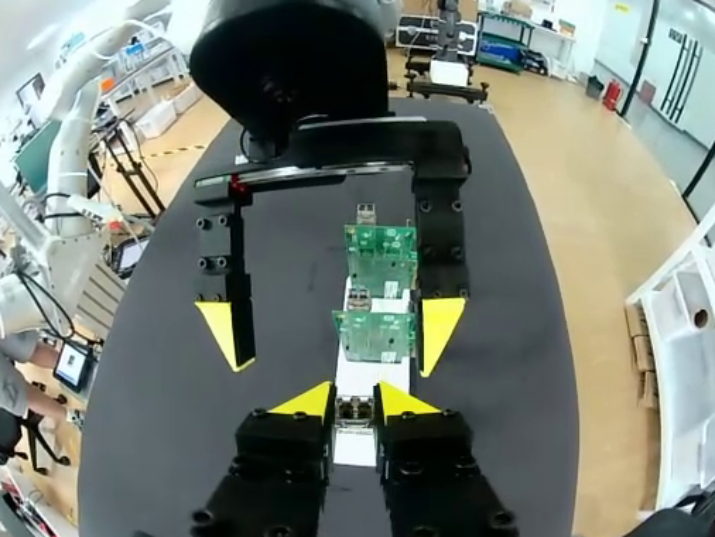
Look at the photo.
- How far away does the point at (115,284) sit from the point where this was shot in cm? Roughly is fine.
= 61
- What distance is the point at (280,127) from the camera at in cm? Roughly is fine.
= 12
- Check whether the point at (201,147) lies at a greater depth than the point at (572,311). Reply YES or NO.
= YES
